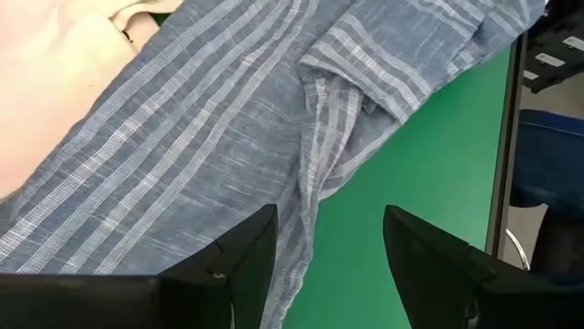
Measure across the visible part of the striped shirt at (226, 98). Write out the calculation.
Actual size ≈ 18.4 cm
Endpoints: (153, 38), (336, 190)
Apparent size = sqrt((336 - 153)^2 + (190 - 38)^2) = 238 px
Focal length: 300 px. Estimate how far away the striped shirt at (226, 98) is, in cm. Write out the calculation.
Depth = focal length * actual size / apparent size = 300 * 18.4 / 238 = 23.2 cm
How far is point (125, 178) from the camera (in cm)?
21.3
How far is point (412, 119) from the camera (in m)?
0.277
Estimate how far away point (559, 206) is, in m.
0.498
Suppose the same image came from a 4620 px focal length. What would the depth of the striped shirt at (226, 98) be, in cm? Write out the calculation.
Depth = focal length * actual size / apparent size = 4620 * 18.4 / 238 = 357.2 cm
